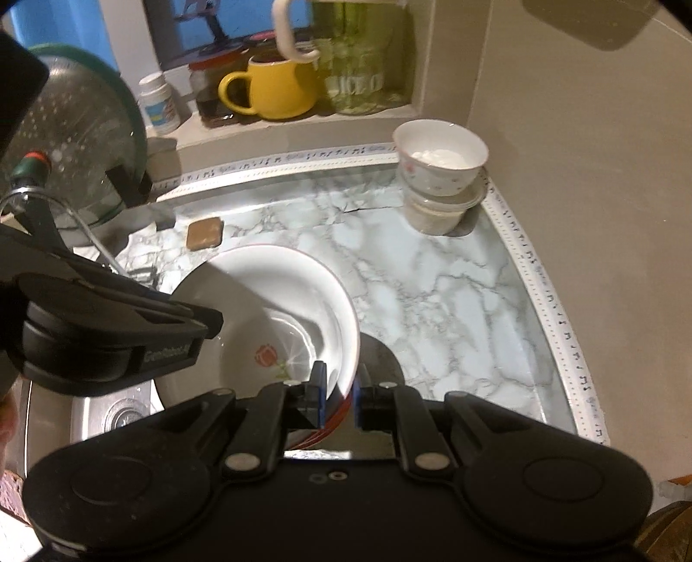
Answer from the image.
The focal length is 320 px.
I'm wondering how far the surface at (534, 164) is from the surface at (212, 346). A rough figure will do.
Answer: 35 cm.
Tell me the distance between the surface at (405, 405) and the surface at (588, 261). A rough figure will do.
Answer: 26 cm.
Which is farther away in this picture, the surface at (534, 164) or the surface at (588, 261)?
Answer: The surface at (534, 164).
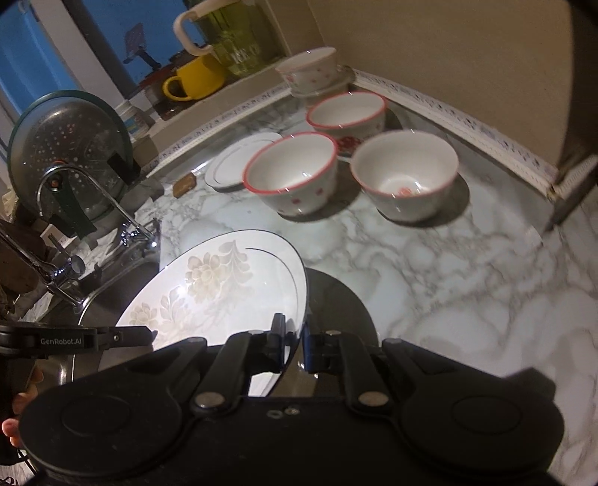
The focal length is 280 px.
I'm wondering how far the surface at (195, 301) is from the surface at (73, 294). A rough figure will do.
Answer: 48 cm.
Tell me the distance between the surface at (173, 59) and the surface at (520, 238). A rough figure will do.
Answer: 63 cm.
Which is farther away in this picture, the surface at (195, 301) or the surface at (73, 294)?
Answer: The surface at (73, 294).
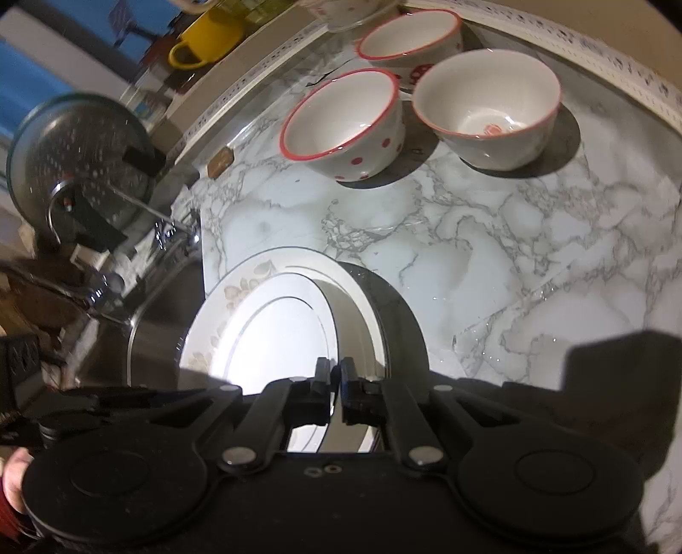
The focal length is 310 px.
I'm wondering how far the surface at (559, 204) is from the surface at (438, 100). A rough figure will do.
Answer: 13 cm.
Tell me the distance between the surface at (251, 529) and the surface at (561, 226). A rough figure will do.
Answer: 23 cm.
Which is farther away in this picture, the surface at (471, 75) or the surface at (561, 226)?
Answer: The surface at (471, 75).
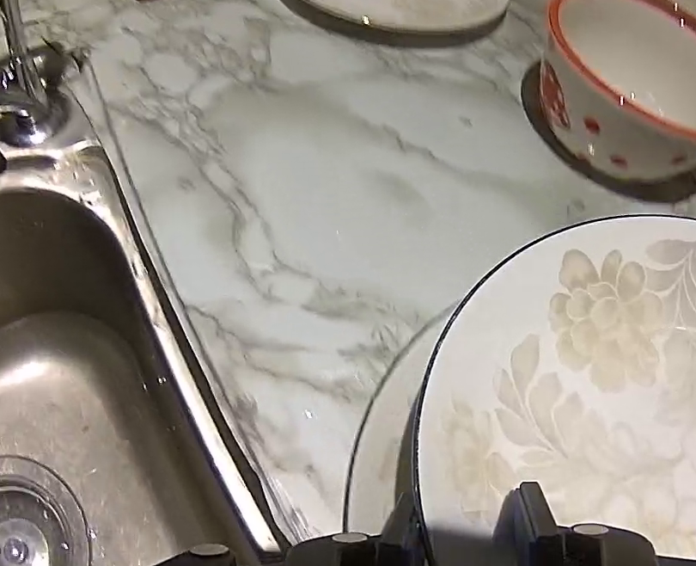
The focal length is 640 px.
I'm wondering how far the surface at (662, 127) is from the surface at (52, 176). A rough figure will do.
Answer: 29 cm.
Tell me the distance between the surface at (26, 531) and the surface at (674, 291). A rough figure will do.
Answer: 37 cm.
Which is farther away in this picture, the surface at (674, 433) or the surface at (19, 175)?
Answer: The surface at (19, 175).
